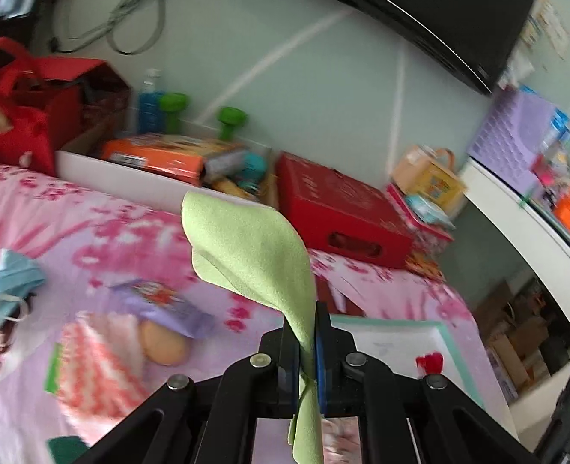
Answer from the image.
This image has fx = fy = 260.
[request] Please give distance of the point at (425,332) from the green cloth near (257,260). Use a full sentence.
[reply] The point at (425,332) and the green cloth near (257,260) are 40.5 centimeters apart.
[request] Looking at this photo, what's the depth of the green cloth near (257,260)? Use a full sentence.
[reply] From the look of it, the green cloth near (257,260) is 9.5 centimeters from the camera.
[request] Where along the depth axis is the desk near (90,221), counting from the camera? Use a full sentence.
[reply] Along the camera's viewing axis, the desk near (90,221) is 28.8 centimeters out.
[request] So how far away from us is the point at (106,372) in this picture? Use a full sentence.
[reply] The point at (106,372) appears at a camera distance of 14.6 centimeters.
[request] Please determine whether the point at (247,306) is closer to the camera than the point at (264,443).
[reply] No.
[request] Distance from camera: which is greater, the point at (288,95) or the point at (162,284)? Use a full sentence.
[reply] Of the point at (288,95) and the point at (162,284), the one with the larger depth is the point at (288,95).
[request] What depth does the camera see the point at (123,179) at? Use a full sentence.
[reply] In this image, the depth of the point at (123,179) is roughly 35.7 centimeters.
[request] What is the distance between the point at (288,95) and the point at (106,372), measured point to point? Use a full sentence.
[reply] Between the point at (288,95) and the point at (106,372), the distance is 66.2 centimeters.
